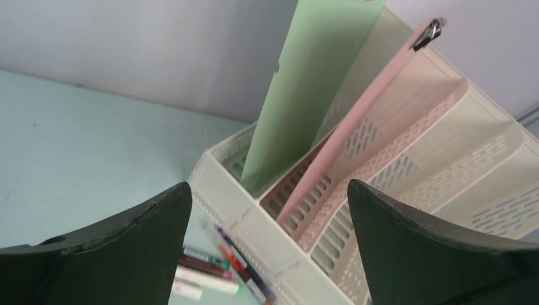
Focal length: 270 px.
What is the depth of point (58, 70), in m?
0.364
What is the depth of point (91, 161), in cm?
32.9
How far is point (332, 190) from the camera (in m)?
0.496
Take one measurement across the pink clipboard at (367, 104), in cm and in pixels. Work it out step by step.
True span ≈ 24.9 cm
Edge pixels: (280, 211), (439, 17)
Apparent span = √((439 - 280)² + (211 - 17)²) = 251 px
